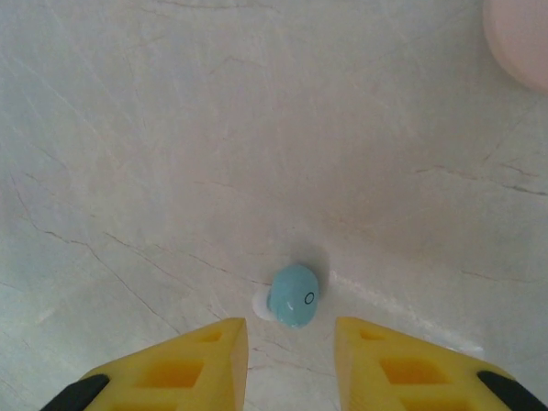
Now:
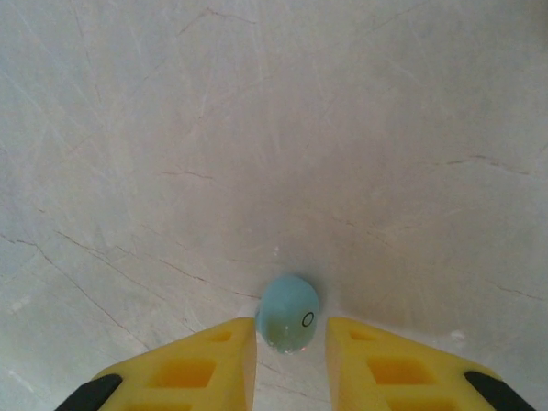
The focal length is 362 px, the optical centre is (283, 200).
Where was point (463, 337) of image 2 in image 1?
[437, 313]
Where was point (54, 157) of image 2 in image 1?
[106, 171]
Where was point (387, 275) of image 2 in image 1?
[374, 263]
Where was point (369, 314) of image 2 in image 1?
[361, 296]
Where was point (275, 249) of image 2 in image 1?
[284, 243]
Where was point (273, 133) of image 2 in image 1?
[280, 150]
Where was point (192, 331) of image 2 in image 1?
[216, 316]
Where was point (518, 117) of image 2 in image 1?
[465, 136]
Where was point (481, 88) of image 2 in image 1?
[436, 114]
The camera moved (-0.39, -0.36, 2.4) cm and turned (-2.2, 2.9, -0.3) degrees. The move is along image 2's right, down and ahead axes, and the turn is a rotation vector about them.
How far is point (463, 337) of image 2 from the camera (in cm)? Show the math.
Same point in image 1: (437, 313)
Lens distortion: small
With the camera's turn undone = (437, 313) rotated by (2.2, -2.9, 0.3) degrees = (414, 297)
Disparity in x = 414 - 463 = -49 px
Pixels from centre = 414 - 283 = 131 px
Depth = (focal length · move right - pixels from centre · move ahead) / disparity = (362 · (-0.39) - 131 · 2.4) / (-49) = (-141.18 - 314.4) / (-49) = -455.58 / (-49) = 9.3 cm
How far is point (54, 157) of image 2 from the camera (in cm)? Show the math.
Same point in image 1: (106, 171)
Lens distortion: small
With the camera's turn undone = (106, 171) rotated by (2.2, -2.9, 0.3) degrees = (82, 155)
Disparity in x = 82 - 54 = 28 px
Pixels from centre = 82 - 283 = -201 px
Depth = (focal length · move right - pixels from centre · move ahead) / disparity = (362 · (-0.39) - (-201) · 2.4) / 28 = (-141.18 - (-482.4)) / 28 = 341.22 / 28 = 12.2 cm
